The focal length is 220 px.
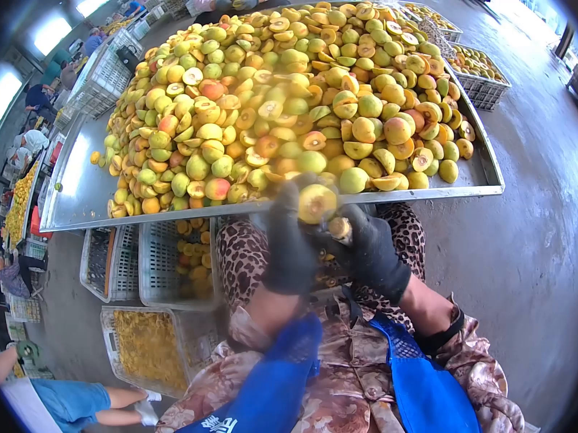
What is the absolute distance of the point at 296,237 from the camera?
289 mm

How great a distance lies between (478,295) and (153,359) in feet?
4.75

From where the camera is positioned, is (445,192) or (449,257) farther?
(449,257)

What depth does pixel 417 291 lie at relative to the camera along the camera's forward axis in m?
0.27

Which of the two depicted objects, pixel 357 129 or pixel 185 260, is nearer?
pixel 357 129

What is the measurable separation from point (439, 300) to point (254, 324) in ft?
0.91

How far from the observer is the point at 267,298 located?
30.0 centimetres

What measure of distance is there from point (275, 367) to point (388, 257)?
19.4 centimetres

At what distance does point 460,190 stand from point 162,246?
3.472ft

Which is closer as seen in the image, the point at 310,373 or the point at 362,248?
the point at 310,373

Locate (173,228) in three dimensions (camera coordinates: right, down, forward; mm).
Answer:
(-540, 56, 933)

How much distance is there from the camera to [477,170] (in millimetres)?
455

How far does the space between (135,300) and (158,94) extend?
984 mm

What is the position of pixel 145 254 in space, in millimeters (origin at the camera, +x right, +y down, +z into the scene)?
(-559, 148, 727)

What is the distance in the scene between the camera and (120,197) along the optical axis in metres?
0.58

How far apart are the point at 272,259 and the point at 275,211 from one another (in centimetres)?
6.4

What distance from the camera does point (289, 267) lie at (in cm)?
29.3

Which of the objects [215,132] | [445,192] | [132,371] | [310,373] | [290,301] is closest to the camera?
[310,373]

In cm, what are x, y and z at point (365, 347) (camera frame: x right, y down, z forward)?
(9.3, 16.0, 22.3)

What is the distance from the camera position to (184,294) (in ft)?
2.91

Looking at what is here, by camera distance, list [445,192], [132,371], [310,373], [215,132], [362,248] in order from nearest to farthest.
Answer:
1. [310,373]
2. [362,248]
3. [445,192]
4. [215,132]
5. [132,371]

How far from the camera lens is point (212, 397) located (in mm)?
168

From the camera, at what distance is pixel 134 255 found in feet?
2.89
